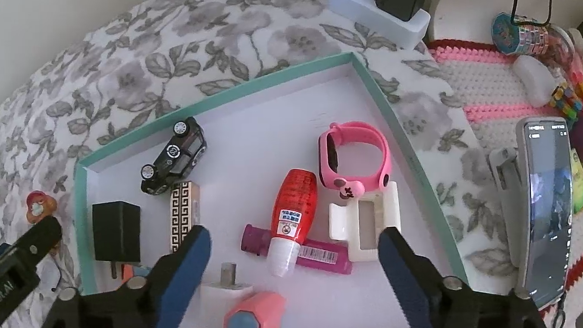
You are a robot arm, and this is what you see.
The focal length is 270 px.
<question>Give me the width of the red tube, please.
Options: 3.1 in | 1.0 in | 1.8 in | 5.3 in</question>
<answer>1.0 in</answer>
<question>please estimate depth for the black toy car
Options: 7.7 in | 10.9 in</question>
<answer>7.7 in</answer>
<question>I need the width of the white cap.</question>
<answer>0.7 in.</answer>
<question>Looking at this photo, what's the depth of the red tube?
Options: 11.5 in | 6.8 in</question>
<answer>6.8 in</answer>
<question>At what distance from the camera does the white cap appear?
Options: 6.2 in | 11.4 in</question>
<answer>6.2 in</answer>
